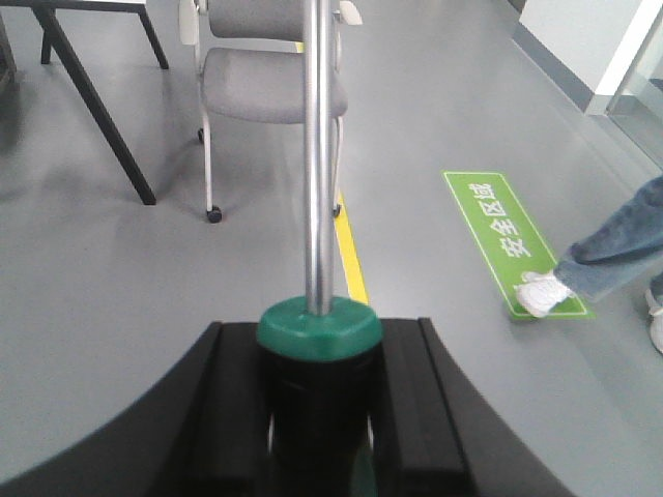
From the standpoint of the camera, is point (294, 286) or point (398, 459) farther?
point (294, 286)

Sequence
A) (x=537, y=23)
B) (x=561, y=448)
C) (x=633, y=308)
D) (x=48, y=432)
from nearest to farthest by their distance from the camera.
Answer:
(x=48, y=432)
(x=561, y=448)
(x=633, y=308)
(x=537, y=23)

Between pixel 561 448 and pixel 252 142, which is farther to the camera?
pixel 252 142

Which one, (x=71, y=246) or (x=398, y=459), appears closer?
(x=398, y=459)

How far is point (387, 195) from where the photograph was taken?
1944 millimetres

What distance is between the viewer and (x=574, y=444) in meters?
1.29

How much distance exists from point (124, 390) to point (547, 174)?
5.962 feet

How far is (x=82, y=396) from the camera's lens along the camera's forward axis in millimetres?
1233

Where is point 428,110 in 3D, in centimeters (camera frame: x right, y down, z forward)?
(52.2, -55.3, 245.6)

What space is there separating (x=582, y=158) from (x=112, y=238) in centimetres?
198.7

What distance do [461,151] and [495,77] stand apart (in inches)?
33.57

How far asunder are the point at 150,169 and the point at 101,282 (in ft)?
1.80

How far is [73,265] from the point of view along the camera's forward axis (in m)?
1.52

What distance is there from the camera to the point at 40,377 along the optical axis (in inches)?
49.34

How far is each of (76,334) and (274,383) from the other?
4.689 ft

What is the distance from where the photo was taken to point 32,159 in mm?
1843

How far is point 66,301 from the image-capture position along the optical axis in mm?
1420

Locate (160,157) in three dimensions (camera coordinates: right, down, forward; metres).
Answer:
(-0.603, -0.256, 1.941)

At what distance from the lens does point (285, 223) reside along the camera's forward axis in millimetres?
1757

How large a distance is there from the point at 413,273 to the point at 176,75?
1518mm

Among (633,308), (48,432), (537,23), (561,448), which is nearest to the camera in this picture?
(48,432)

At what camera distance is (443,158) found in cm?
216.6

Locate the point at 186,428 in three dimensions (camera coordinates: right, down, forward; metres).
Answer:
(-0.019, 0.030, 0.076)
